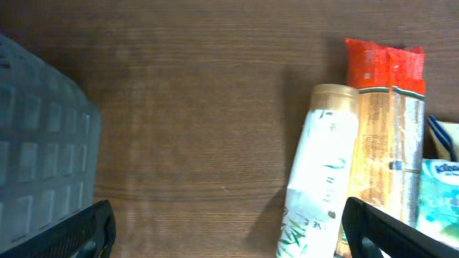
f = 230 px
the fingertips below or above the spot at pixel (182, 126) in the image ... Below.
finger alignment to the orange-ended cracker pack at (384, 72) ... Right by 16.3 cm and up by 1.9 cm.
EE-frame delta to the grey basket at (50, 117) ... Left by 13.9 cm, up by 0.2 cm and forward by 9.4 cm.
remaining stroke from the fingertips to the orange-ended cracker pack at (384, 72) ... 17.4 cm.
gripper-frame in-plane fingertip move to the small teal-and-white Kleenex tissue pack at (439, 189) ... Right by 20.7 cm and down by 8.1 cm.
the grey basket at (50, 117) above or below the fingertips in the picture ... Above.
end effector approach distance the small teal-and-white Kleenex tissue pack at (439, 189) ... 10.9 cm.
